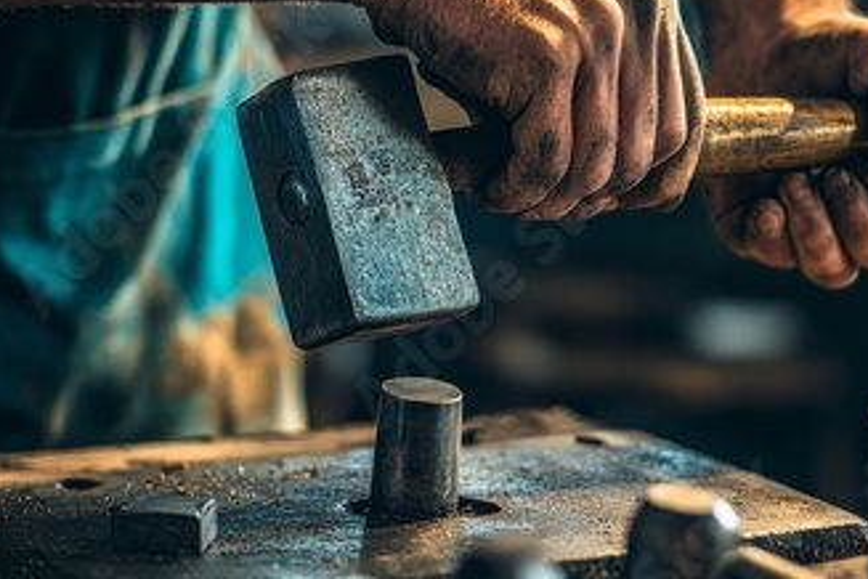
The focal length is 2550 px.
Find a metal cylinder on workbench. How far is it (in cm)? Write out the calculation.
Pixel: (418, 450)
Edges: (410, 519), (423, 378)
Size in pixels = sqrt((423 - 410)**2 + (519 - 378)**2) = 142 px
Actual size ~ 6.5 cm
Distance = focal length * actual size / size in pixels = 2550 * 6.5 / 142 = 116.7 cm
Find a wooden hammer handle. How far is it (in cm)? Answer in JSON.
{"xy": [805, 128], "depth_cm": 128.8}
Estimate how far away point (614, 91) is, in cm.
115.1
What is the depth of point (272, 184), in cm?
111.8
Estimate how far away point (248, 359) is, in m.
1.575
